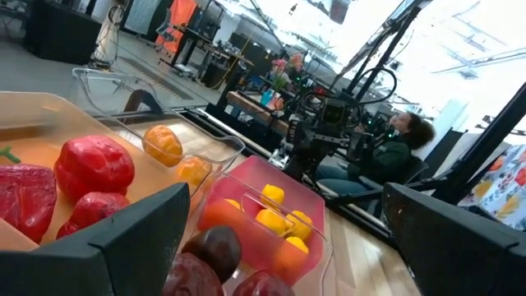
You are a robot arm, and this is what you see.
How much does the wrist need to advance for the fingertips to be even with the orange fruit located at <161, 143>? About 12.8 in
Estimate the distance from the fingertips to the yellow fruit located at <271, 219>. About 12.6 in
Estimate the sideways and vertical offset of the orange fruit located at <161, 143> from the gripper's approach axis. Left by 7.3 in and down by 3.4 in
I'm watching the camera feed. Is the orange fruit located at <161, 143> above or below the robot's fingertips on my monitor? Above
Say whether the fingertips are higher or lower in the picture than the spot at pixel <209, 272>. Higher
